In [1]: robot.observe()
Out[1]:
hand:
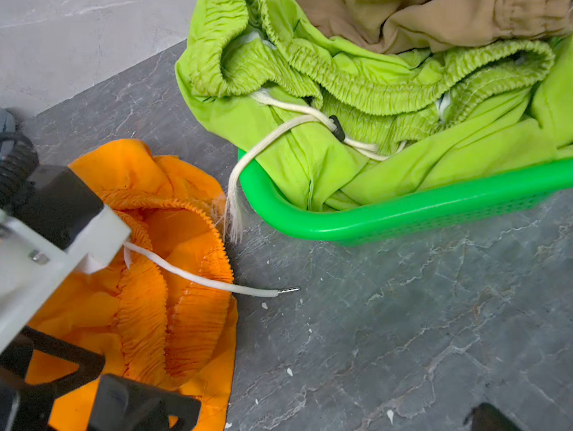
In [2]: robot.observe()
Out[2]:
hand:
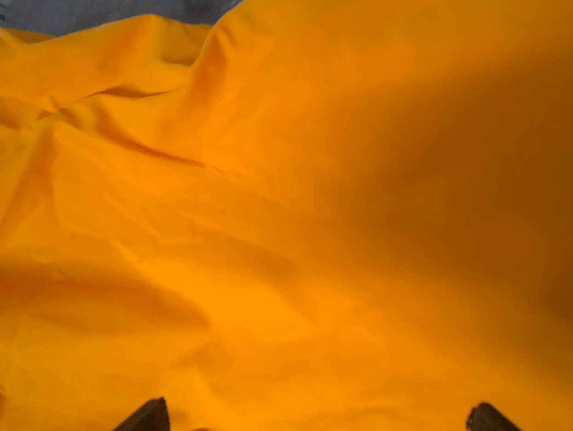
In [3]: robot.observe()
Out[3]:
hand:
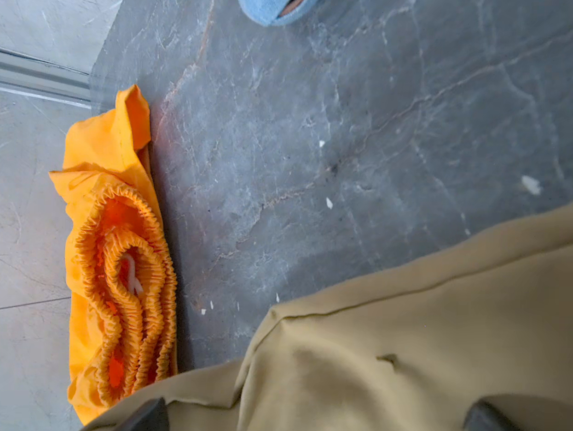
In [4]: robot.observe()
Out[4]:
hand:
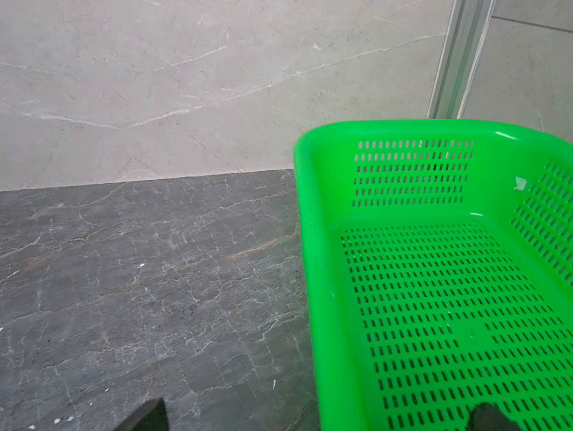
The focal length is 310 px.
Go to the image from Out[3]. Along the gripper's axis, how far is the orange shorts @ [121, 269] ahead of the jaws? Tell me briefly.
137 millimeters or so.

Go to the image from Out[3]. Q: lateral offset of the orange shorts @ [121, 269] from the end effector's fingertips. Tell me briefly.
About 145 millimeters left.

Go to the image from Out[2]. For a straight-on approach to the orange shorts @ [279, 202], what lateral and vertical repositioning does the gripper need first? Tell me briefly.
20 millimeters left and 26 millimeters up, then it's aligned.

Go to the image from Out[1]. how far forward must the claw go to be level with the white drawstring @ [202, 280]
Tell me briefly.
Approx. 153 millimeters.

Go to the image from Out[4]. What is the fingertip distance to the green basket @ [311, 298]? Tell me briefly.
It measures 62 millimeters.

